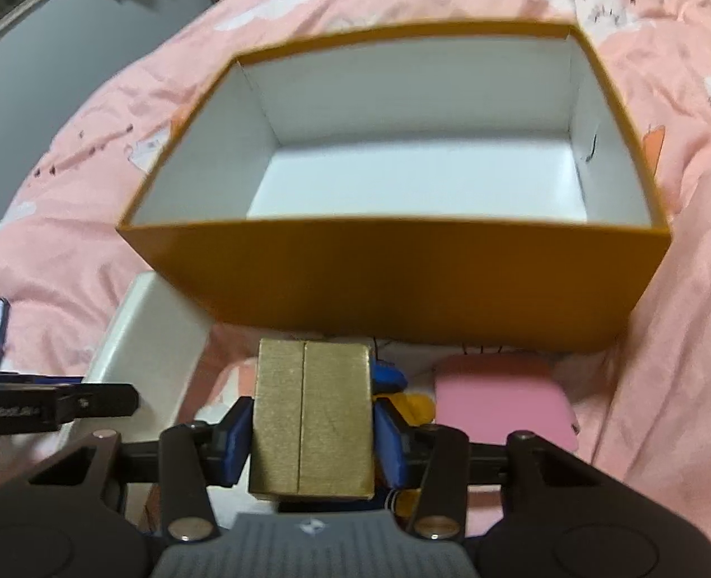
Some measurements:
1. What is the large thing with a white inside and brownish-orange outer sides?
An open, empty box
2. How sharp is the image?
The image is somewhat soft and grainy, though the main objects are still easy to make out.
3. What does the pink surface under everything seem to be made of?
It seems to be made of soft fabric, like a bedsheet or blanket.
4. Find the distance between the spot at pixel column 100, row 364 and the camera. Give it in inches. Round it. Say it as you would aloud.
eight inches
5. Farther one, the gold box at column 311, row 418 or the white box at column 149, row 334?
the white box
